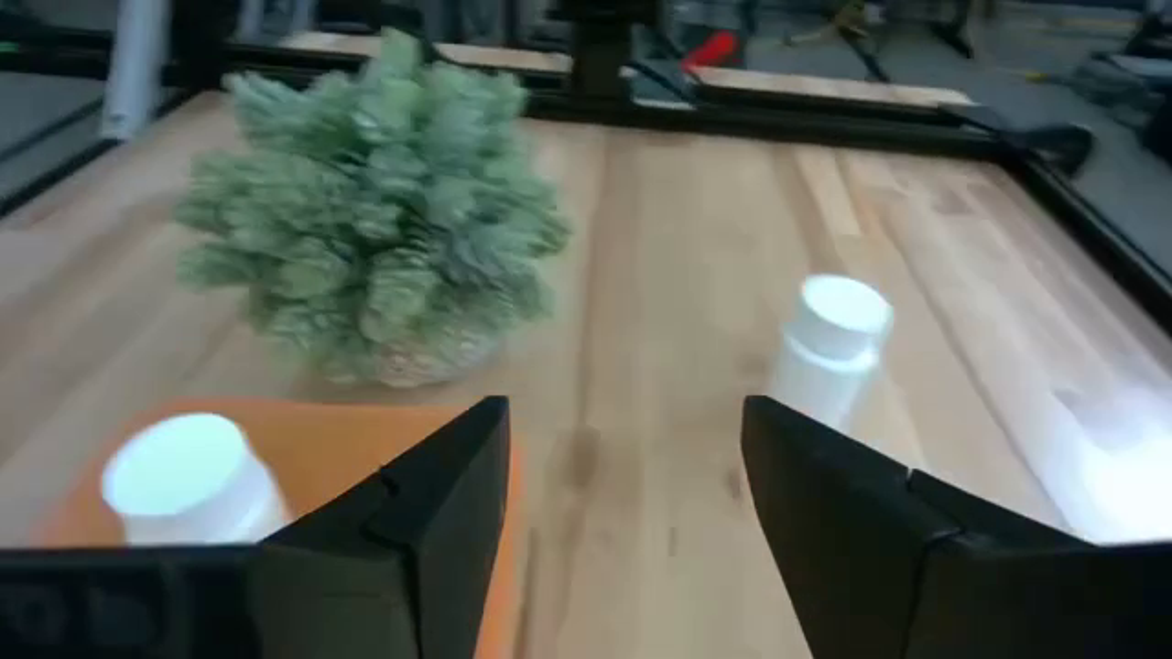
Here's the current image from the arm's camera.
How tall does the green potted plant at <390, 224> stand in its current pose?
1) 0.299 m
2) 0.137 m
2) 0.137 m
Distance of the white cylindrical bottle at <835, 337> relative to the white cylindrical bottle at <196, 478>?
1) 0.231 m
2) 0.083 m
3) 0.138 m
1) 0.231 m
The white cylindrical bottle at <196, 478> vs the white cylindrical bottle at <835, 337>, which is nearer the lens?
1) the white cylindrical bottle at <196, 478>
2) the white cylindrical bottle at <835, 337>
1) the white cylindrical bottle at <196, 478>
